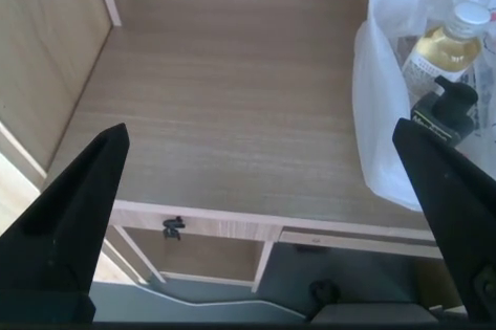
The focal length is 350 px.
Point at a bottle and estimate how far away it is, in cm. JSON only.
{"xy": [448, 48], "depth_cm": 36.7}
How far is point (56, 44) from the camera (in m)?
0.431
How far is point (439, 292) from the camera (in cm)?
88.4
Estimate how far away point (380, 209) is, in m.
0.408
